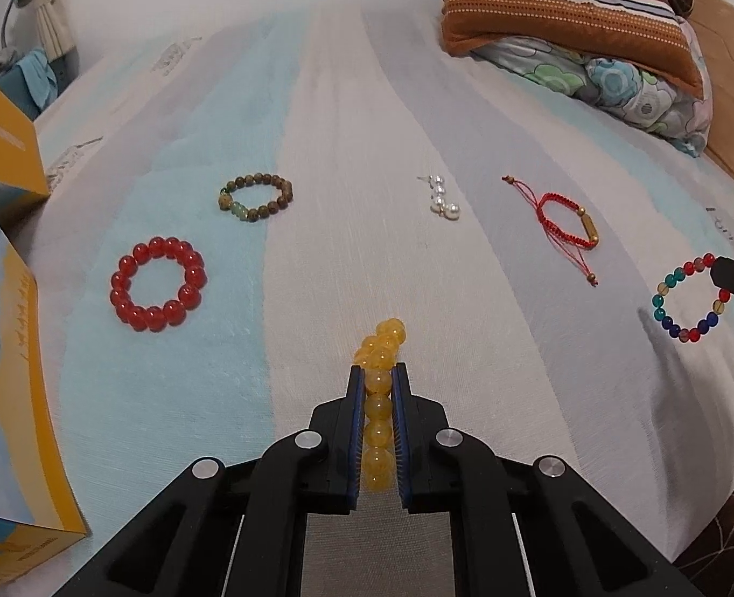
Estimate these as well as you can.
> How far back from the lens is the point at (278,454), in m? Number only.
0.070
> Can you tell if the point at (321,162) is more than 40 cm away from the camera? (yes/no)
no
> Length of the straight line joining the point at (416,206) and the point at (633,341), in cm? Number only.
19.3
